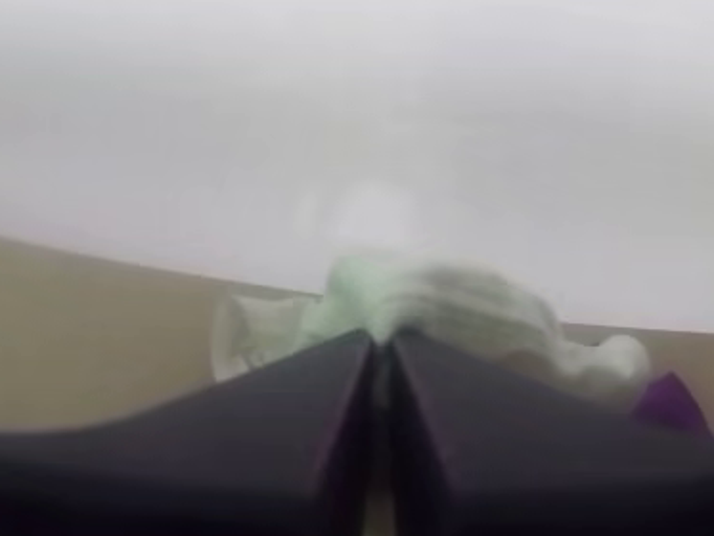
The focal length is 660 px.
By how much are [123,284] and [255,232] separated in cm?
16.4

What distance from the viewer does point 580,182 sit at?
0.532 meters

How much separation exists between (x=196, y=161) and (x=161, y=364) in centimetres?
20.6

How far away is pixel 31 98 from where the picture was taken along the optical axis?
579mm

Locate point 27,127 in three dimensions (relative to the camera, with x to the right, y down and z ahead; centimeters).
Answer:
(-34.2, -13.5, 60.9)

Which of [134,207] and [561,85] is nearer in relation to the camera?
[561,85]

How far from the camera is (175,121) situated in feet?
1.846

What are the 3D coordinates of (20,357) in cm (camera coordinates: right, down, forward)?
(-27.2, 8.0, 48.3)

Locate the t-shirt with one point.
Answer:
(452, 301)

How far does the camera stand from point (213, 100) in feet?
1.762

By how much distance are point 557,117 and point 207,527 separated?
49.6 cm

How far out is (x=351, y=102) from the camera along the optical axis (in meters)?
0.512

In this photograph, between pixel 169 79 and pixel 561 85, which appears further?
pixel 169 79

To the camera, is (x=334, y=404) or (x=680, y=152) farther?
(x=680, y=152)

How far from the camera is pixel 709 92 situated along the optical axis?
443 millimetres

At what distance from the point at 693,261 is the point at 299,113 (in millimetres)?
398

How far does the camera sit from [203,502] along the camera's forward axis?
0.040m

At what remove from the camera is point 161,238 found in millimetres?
695
